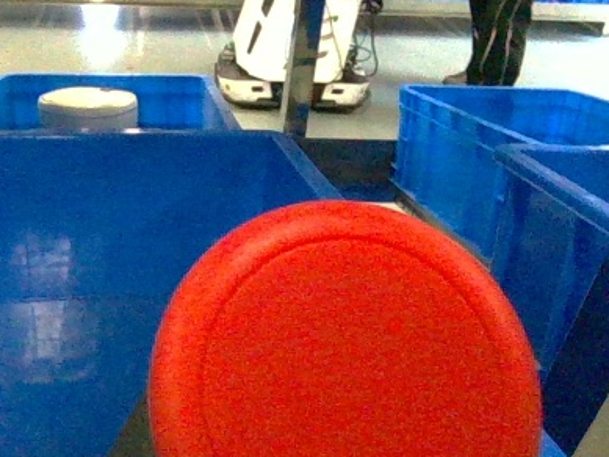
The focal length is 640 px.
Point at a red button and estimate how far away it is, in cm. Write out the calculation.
Location: (345, 390)
Endpoints: (149, 385), (539, 385)
Size in the image = 539 - 149 = 390 px
True size ~ 3.9 cm
Distance = focal length * true size / size in the image = 640 * 3.9 / 390 = 6.4 cm
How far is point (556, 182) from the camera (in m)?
0.523
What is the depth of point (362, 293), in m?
0.062
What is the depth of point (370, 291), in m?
0.062
